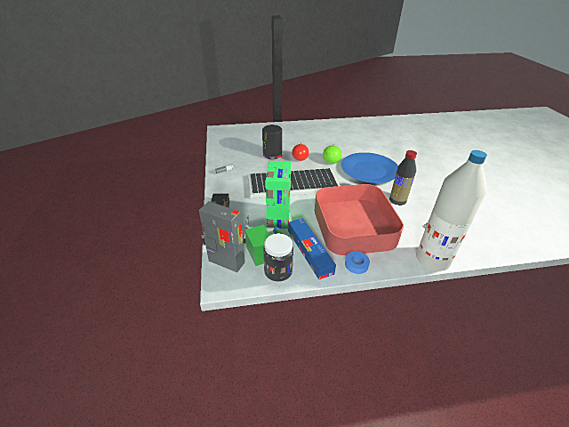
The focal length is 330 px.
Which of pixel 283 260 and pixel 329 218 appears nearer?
pixel 283 260

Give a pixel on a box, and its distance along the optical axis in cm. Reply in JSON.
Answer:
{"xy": [222, 236], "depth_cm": 76.3}

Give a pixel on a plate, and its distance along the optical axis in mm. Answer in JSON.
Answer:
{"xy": [370, 167], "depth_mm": 1209}

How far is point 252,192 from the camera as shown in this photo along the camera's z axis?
3.492 ft

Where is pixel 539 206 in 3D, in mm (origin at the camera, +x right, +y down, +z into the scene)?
(806, -21, 1049)

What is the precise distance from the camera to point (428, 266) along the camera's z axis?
83.9 centimetres

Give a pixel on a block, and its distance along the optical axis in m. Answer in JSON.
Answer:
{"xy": [256, 243], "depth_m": 0.819}

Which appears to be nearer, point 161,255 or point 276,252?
point 276,252

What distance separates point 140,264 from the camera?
1.821m

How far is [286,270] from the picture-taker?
2.570 feet

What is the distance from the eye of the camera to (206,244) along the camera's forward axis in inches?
31.95

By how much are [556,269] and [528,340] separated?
0.574m

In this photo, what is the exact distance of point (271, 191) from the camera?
0.872 meters

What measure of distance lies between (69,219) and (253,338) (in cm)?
146.8

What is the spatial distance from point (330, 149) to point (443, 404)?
1076 mm

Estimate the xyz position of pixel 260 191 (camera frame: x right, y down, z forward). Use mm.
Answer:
(-79, -70, 1064)

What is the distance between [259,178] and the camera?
1.123 metres

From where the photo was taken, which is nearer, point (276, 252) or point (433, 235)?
point (276, 252)

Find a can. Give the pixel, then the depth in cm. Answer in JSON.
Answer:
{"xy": [272, 141], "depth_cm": 120.2}

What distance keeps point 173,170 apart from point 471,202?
2.268 m

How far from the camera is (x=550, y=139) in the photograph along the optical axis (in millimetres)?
1413
